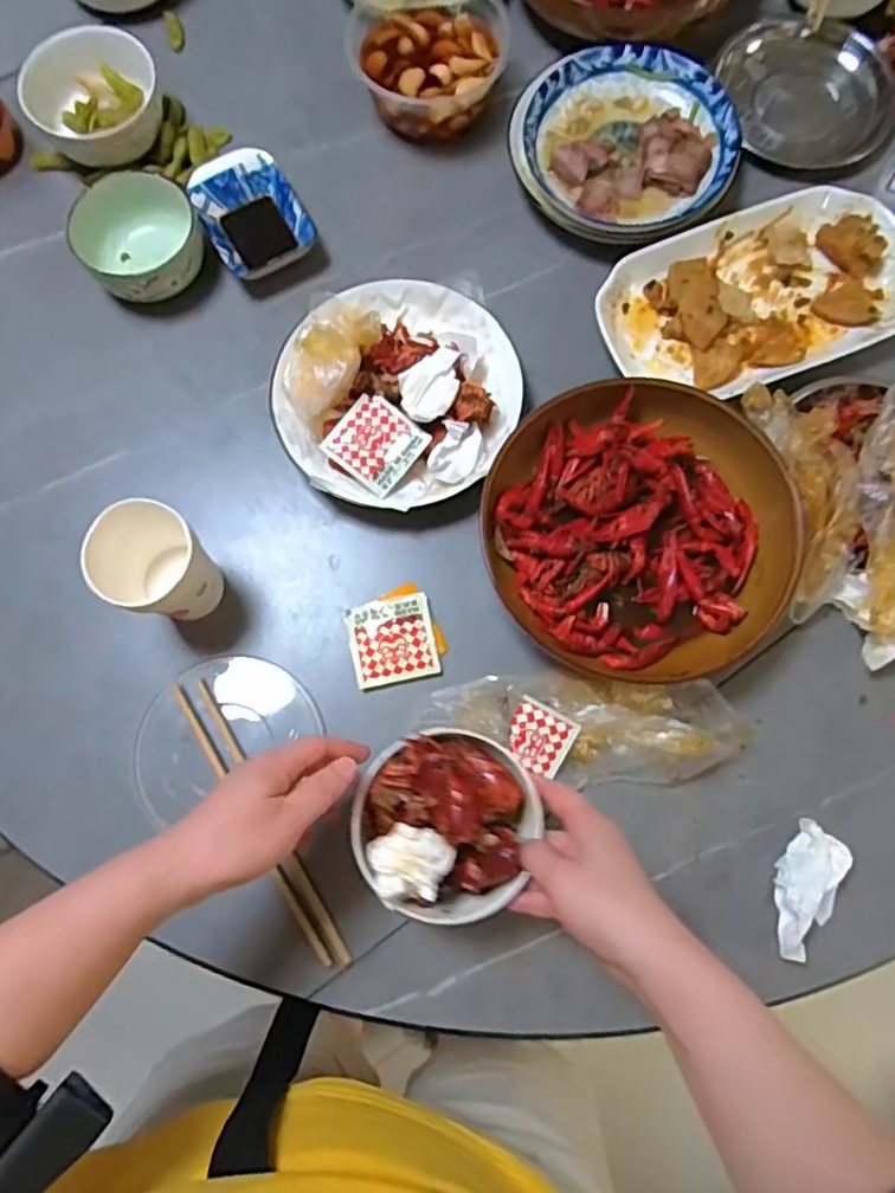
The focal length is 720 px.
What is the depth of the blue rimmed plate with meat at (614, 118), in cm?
63.3
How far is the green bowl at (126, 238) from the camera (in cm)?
62.1
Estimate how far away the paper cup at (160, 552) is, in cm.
53.2
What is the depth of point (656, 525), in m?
0.518
